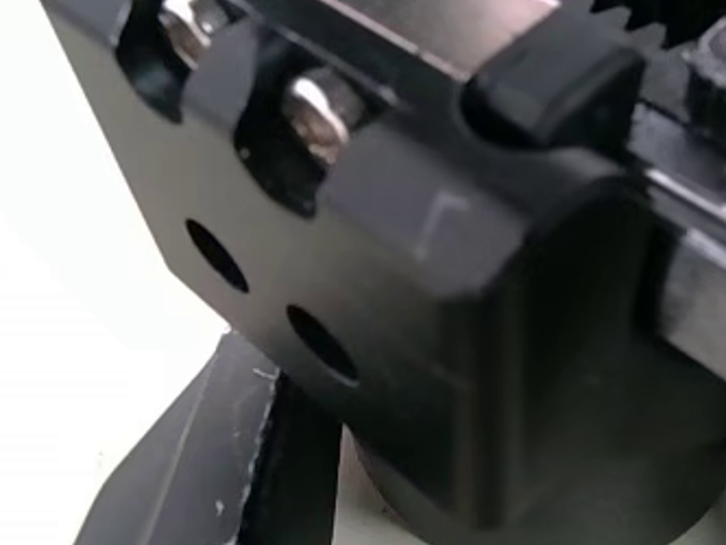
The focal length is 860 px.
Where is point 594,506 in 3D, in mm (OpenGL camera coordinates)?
(19, -19, -68)

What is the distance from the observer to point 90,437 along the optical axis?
104 mm

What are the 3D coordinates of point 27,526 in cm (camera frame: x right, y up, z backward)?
(-3.6, -2.7, -9.9)

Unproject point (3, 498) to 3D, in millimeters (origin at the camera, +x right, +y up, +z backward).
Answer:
(-39, -25, -102)

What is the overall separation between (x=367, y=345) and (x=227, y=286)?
1.2cm

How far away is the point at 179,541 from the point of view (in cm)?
6.0

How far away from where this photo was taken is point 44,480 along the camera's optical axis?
0.102 metres

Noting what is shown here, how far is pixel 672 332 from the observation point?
4.9 cm

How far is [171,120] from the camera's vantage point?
0.053 metres

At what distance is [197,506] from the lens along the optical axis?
63 millimetres

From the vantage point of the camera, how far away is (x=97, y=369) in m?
0.109

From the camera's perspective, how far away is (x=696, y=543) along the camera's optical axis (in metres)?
0.089

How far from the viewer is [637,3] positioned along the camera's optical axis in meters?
0.054

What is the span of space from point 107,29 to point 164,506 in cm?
3.2
